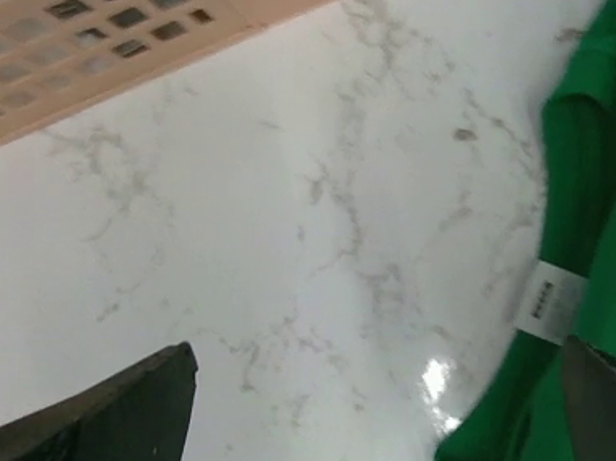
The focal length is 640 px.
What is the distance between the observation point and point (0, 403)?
346 mm

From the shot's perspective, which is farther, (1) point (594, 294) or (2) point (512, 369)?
(2) point (512, 369)

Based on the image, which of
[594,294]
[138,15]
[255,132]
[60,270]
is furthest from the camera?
[60,270]

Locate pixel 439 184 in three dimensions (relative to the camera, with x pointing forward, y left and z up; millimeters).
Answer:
(286, -60, 21)

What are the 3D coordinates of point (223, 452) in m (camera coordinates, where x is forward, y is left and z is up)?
(0.305, 0.040, -0.107)

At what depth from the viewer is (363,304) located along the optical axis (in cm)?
29.1

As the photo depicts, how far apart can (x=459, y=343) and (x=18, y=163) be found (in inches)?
9.72

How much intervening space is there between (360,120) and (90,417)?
224 millimetres

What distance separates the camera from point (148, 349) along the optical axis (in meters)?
0.322

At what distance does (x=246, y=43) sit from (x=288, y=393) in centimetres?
17.1

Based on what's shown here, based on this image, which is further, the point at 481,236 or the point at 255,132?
the point at 255,132

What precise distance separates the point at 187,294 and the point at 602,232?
0.194 m

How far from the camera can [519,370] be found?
264mm

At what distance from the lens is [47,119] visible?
34.7cm

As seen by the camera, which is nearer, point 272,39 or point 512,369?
point 512,369

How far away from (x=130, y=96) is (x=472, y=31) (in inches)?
6.77

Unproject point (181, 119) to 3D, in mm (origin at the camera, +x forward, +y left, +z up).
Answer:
(329, 62, 54)

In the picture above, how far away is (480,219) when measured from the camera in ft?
0.914

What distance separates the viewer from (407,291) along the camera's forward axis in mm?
285

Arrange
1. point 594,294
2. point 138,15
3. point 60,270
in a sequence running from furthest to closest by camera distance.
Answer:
point 60,270 → point 138,15 → point 594,294

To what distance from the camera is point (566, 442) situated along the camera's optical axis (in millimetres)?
226

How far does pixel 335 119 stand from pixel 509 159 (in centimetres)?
8.3

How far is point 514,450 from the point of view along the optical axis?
246 millimetres
